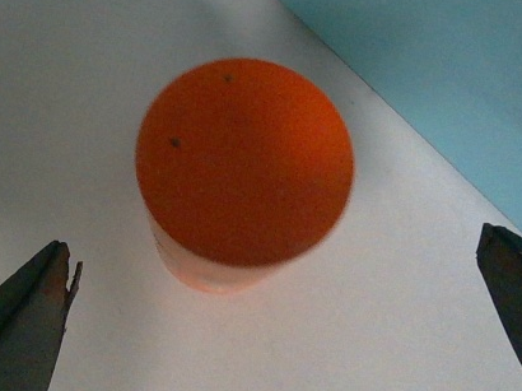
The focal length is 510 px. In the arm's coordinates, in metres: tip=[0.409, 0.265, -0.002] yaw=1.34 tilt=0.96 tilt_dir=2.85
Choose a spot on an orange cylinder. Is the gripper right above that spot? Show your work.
Orange cylinder: pixel (245, 161)
Where the gripper would land: (253, 246)
Error right in the picture ≈ -0.002 m
Error up in the picture ≈ 0.017 m
Picture right, in the arm's axes = (cos(yaw), sin(yaw)) = (cos(1.34), sin(1.34)) = (0.229, 0.973)
Picture up, in the arm's axes = (-sin(yaw), cos(yaw)) = (-0.973, 0.229)
Move = error right * picture right + error up * picture up = -0.002 * (0.229, 0.973) + 0.017 * (-0.973, 0.229) = (-0.017, 0.002) m
New position = tip + move = (0.409, 0.265) + (-0.017, 0.002) = (0.392, 0.267) m
Length of the move = sqrt((-0.017)^2 + 0.002^2) = 0.017 m
Lined up (within 0.02 m)? 0.017 < 0.02, so yes
